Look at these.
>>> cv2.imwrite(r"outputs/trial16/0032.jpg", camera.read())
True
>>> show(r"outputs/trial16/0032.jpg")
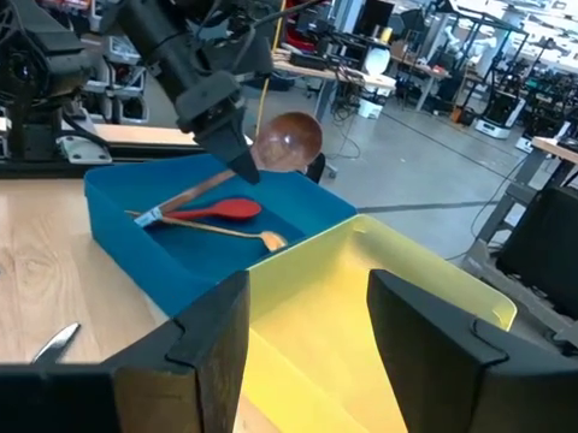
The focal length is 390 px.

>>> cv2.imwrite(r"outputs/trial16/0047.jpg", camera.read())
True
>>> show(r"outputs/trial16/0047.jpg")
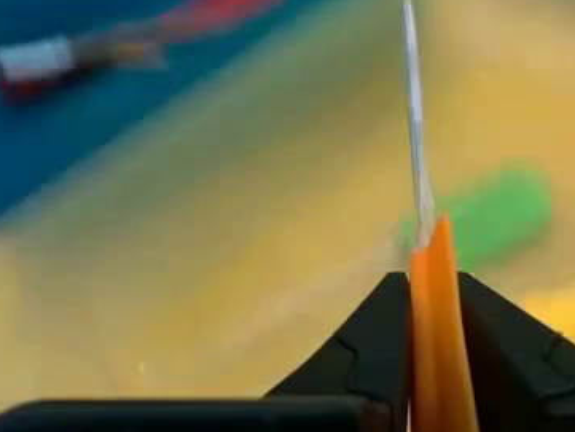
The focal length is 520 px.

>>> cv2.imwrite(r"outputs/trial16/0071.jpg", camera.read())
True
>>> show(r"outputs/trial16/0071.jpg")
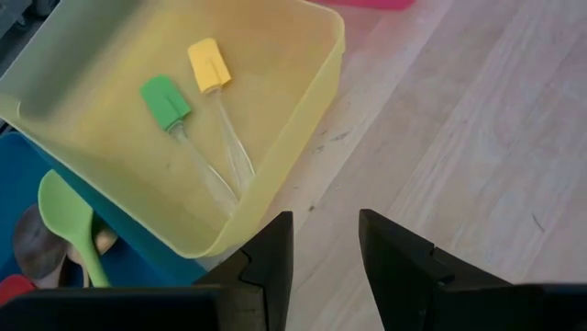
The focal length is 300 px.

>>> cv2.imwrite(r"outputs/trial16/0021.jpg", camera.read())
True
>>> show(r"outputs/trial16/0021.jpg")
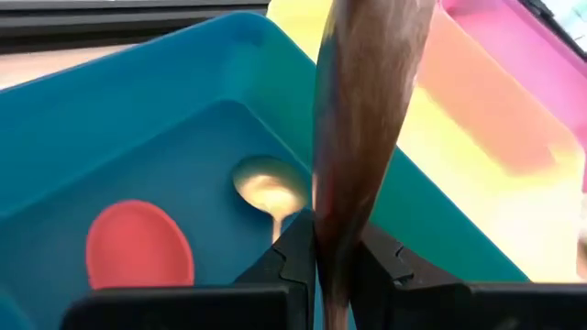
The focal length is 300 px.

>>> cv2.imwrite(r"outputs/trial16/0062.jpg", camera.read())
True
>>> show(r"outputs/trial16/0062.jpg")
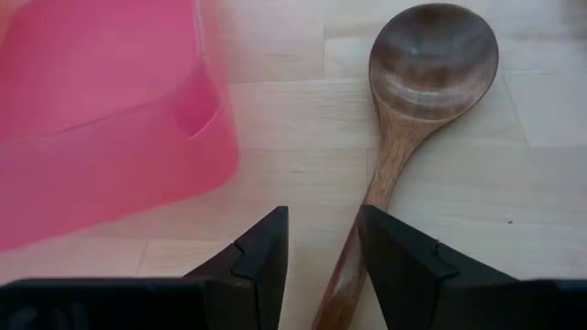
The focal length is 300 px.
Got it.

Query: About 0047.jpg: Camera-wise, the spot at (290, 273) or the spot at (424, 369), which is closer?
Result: spot at (424, 369)
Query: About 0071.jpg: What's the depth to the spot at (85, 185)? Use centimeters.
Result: 22.2
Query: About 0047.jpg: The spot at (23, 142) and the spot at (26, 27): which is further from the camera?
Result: spot at (26, 27)
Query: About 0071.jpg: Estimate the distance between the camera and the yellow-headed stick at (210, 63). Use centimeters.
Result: 28.2
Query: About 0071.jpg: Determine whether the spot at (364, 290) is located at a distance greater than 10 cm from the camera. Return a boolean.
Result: true
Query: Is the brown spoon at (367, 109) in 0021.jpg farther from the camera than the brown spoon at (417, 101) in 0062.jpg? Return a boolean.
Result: false
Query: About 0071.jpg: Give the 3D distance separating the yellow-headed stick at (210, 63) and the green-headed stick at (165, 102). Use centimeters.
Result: 5.7
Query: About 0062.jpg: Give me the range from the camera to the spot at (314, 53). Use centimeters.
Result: 16.8
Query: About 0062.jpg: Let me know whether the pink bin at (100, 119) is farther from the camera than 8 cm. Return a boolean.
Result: true
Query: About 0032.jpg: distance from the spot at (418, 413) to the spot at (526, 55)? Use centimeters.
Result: 630.5
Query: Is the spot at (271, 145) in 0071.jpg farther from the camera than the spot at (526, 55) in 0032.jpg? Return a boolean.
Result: false
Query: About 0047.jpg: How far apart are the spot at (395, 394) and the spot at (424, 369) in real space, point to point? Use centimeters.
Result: 2.2
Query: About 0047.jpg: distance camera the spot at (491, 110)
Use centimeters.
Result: 25.4
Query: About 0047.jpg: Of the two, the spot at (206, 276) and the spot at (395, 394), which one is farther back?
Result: spot at (206, 276)
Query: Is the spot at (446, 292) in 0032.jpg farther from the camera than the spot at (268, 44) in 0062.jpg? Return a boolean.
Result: true
